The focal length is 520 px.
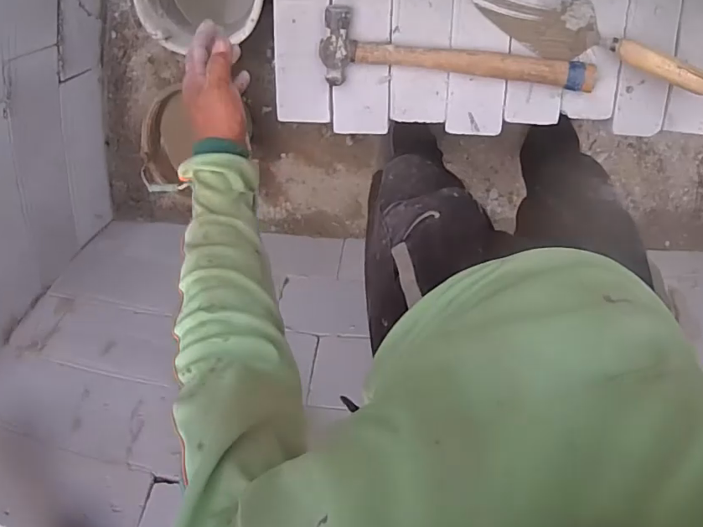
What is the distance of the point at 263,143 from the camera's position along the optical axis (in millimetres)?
1299

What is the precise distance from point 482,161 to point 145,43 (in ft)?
3.06

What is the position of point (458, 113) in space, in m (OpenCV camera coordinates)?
(0.136, -0.192, 0.634)

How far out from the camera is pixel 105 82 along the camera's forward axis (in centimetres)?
122.1

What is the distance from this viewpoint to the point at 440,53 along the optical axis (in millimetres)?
562

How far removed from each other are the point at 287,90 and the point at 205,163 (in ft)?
0.76

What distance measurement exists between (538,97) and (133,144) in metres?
1.11

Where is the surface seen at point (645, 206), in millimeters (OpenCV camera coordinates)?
(815, -142, 1270)

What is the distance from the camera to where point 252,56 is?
3.918ft

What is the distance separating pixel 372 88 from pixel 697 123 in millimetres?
463

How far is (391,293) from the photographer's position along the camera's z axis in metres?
0.57

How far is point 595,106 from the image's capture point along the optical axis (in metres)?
0.59

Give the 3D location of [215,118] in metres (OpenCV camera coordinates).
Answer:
(-0.129, -0.127, 0.452)

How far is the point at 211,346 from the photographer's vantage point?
0.41 meters

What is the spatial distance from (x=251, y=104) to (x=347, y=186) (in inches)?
12.75

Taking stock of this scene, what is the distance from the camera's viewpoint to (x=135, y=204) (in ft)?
4.52

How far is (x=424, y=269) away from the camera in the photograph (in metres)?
0.55

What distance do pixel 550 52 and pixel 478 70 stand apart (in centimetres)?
10.1
